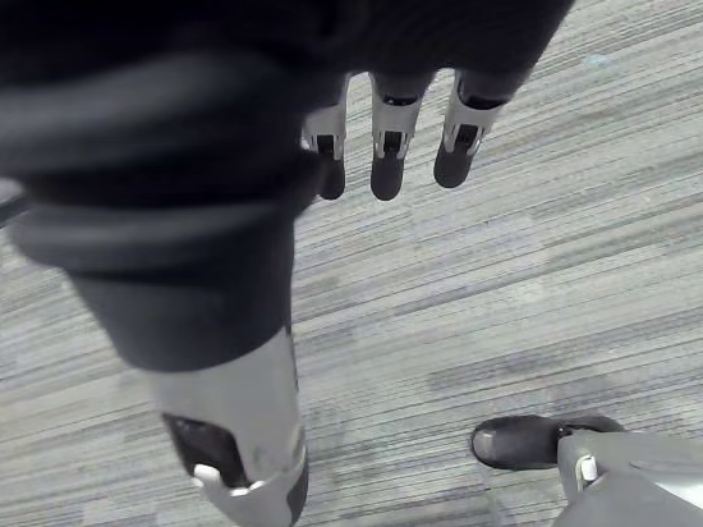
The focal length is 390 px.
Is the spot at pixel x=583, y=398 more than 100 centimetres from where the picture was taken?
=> no
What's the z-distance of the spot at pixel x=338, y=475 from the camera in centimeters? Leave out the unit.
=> 57.9
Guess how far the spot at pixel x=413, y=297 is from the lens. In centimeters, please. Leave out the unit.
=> 63.4
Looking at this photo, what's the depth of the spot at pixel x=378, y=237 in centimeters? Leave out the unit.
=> 68.1
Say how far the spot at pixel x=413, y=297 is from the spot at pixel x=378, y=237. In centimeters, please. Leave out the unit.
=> 12.3
